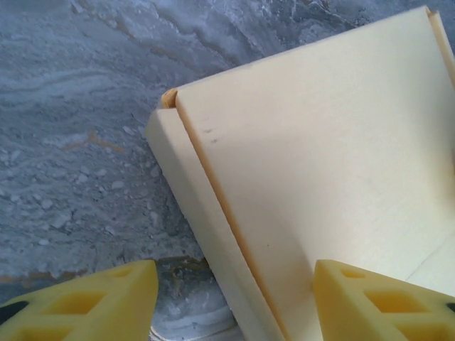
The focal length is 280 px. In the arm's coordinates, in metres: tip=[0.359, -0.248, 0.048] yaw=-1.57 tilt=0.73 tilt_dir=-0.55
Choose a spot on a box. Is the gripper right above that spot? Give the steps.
Box: pixel (320, 163)
Spot straight below the gripper: (234, 275)
Gap right in the picture ≈ 0.030 m
Gap up in the picture ≈ 0.039 m
Picture right, in the arm's axes = (cos(yaw), sin(yaw)) = (cos(-1.57), sin(-1.57)) = (0.001, -1.000)
Picture up, in the arm's axes = (-sin(yaw), cos(yaw)) = (1.000, 0.001)
Move = gap right × picture right + gap up × picture up = 0.030 × (0.001, -1.000) + 0.039 × (1.000, 0.001) = (0.039, -0.030) m
Goal = tip + move = (0.359, -0.248) + (0.039, -0.030) = (0.398, -0.278) m
Length of the move = √(0.039² + (-0.030)²) = 0.049 m
Lined up (within 0.02 m)? 0.049 ≥ 0.02, so no
